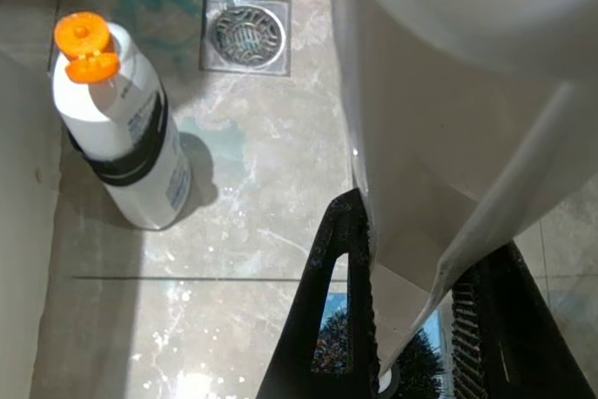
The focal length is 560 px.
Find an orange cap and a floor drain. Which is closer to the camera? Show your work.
Orange cap: at (83, 37), depth ≈ 33.2 cm
Floor drain: at (245, 39), depth ≈ 64.6 cm
Compare the depths: 33.2 < 64.6
Closer to the camera: orange cap
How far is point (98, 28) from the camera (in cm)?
33.8
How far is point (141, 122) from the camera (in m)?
0.401
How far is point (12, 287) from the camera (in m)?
0.472
